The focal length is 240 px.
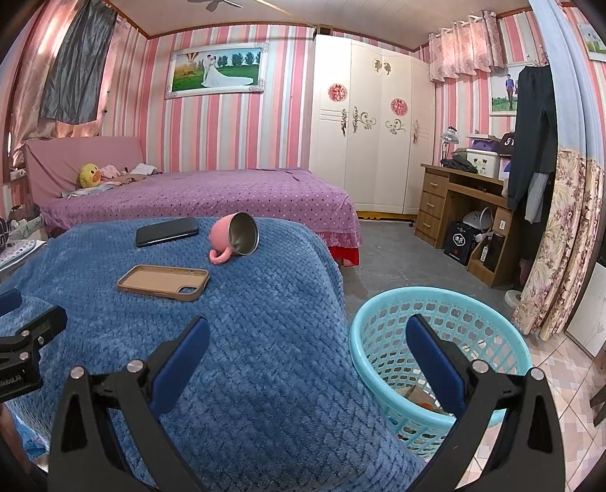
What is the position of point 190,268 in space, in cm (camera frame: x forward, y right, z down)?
(34.8, -17.8, 3.6)

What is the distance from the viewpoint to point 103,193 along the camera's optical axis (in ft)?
4.011

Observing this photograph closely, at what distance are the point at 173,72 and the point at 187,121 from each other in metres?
0.797

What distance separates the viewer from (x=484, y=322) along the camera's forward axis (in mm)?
274

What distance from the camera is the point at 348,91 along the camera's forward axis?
2.152m

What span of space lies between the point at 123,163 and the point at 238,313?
113.55 inches

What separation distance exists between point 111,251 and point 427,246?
7.253 feet

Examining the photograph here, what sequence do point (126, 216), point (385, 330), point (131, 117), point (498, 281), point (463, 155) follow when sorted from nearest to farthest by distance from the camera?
point (385, 330) < point (126, 216) < point (498, 281) < point (463, 155) < point (131, 117)

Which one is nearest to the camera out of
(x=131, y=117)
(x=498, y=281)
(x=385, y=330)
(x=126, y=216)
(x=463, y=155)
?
(x=385, y=330)

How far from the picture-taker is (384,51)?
1.991 meters

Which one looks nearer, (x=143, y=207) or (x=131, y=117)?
(x=143, y=207)

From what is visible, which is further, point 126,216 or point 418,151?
point 418,151

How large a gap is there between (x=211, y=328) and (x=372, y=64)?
295.0cm

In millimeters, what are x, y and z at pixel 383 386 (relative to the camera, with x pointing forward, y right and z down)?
(173, 69, 122)

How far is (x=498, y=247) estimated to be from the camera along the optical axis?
1.234m

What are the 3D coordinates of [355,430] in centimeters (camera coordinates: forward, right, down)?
(14.5, 4.1, 14.7)

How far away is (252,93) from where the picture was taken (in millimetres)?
2522

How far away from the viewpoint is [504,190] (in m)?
1.058

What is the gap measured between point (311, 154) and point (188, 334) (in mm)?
2475

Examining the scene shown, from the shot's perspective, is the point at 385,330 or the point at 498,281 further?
the point at 498,281

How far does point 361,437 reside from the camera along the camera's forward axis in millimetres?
139

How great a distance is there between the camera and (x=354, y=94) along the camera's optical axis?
7.121ft

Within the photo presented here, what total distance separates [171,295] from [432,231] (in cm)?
219.8
